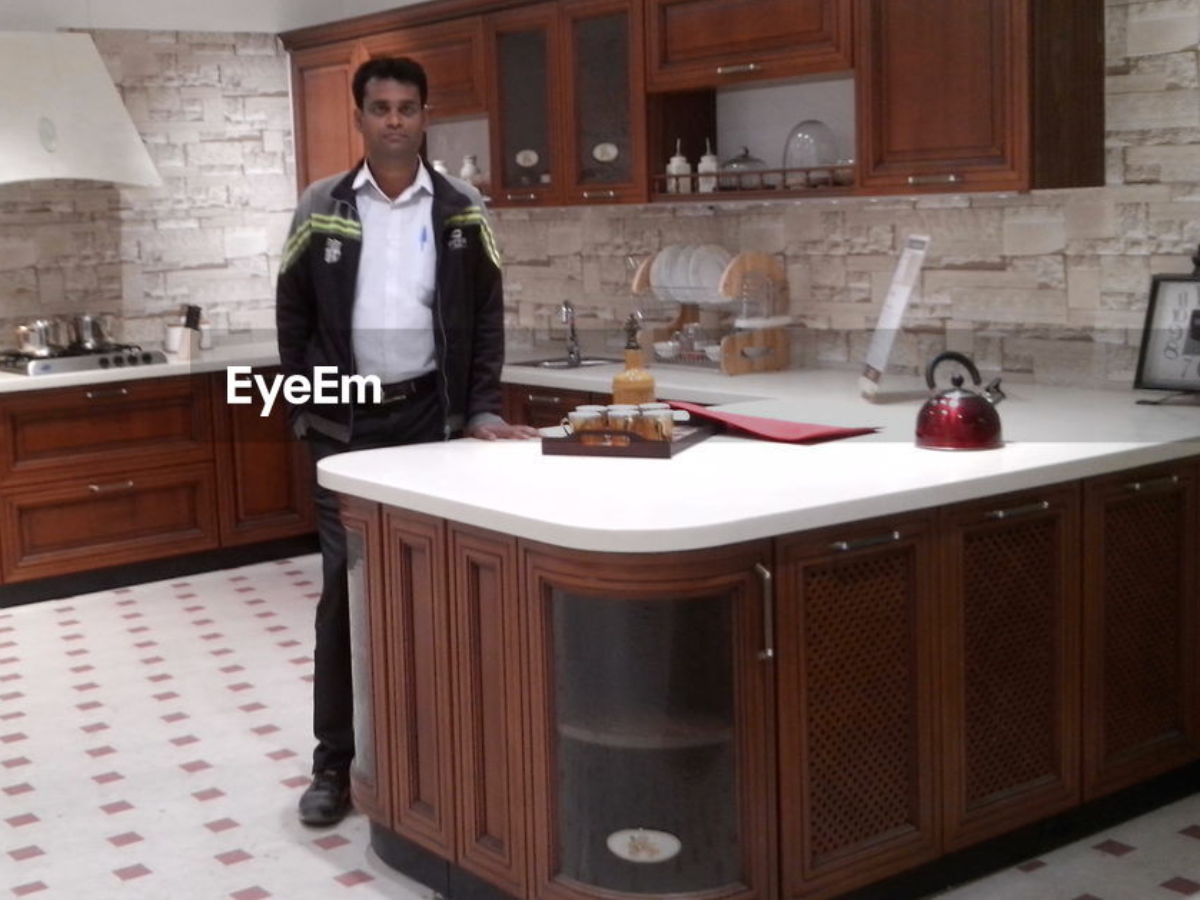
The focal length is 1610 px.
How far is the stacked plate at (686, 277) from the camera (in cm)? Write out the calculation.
Edges: (651, 261), (732, 261)
Actual size ≈ 27.8 cm
Size in the image = 732 - 651 = 81 px
Distance = focal length * actual size / size in the image = 1610 * 27.8 / 81 = 552.6 cm
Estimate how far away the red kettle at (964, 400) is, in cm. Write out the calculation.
Edges: (957, 351), (957, 451)
Actual size ≈ 21.0 cm
Size in the image = 451 - 351 = 100 px
Distance = focal length * actual size / size in the image = 1610 * 21.0 / 100 = 338.1 cm
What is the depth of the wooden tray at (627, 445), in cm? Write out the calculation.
Edges: (541, 448), (713, 434)
Actual size ≈ 36.5 cm
Size in the image = sqrt((713 - 541)^2 + (448 - 434)^2) = 173 px
Distance = focal length * actual size / size in the image = 1610 * 36.5 / 173 = 339.7 cm
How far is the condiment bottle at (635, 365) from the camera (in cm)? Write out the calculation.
Edges: (632, 314), (639, 405)
Actual size ≈ 20.3 cm
Size in the image = sqrt((639 - 632)^2 + (405 - 314)^2) = 91 px
Distance = focal length * actual size / size in the image = 1610 * 20.3 / 91 = 359.2 cm
